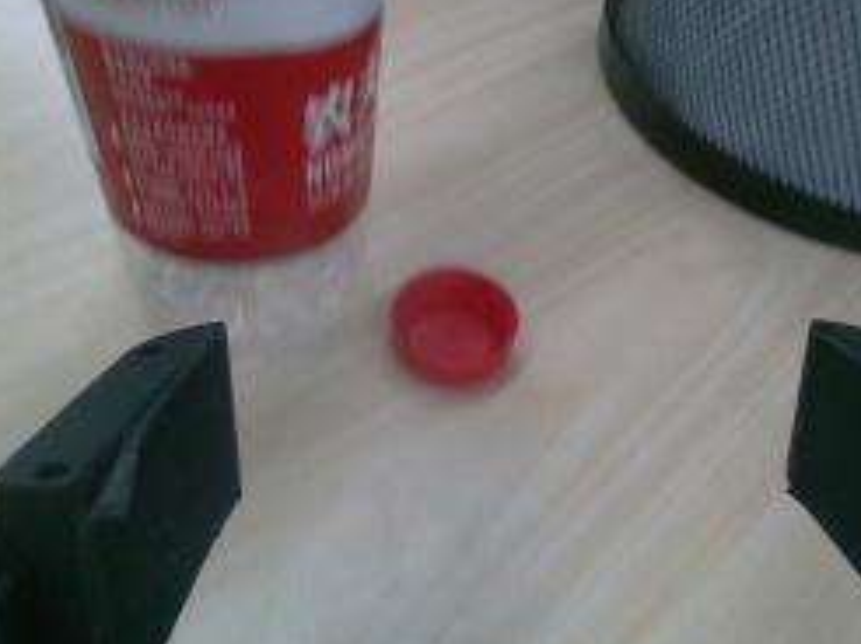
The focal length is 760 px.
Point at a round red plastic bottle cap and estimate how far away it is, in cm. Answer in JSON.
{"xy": [453, 313], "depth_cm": 20.7}
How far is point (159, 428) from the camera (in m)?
0.077
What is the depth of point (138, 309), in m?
0.201
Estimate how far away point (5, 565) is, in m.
0.065
